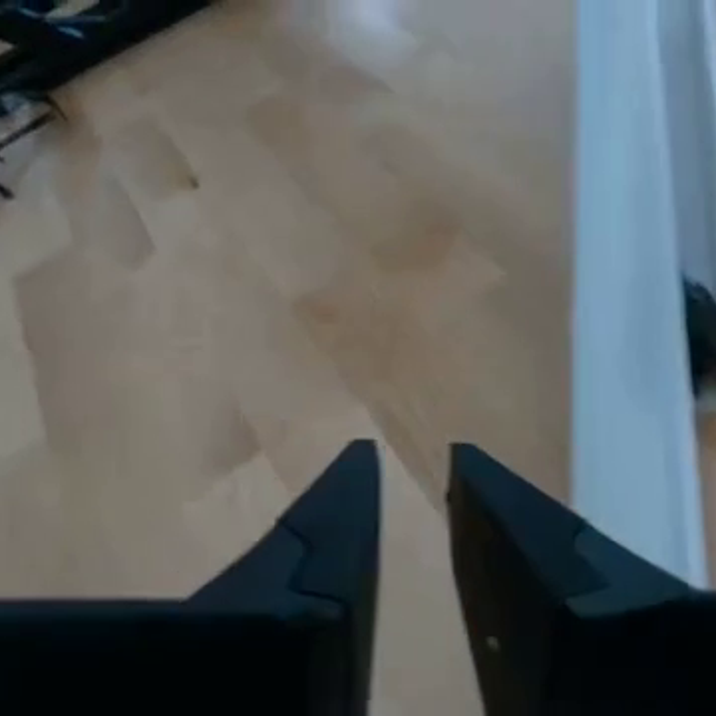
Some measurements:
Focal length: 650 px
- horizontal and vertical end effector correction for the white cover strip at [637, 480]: right: 6 centimetres, then down: 3 centimetres
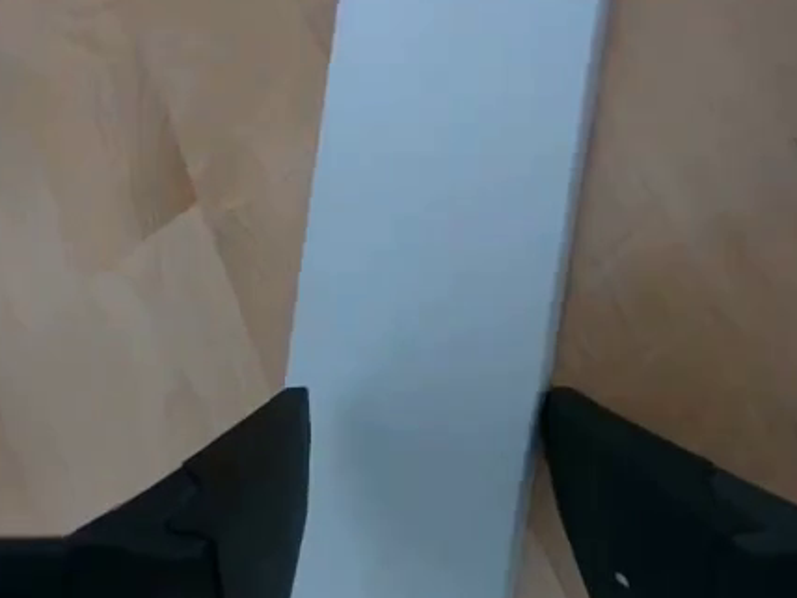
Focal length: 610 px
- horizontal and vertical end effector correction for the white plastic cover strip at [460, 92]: right: 1 centimetre, then up: 5 centimetres
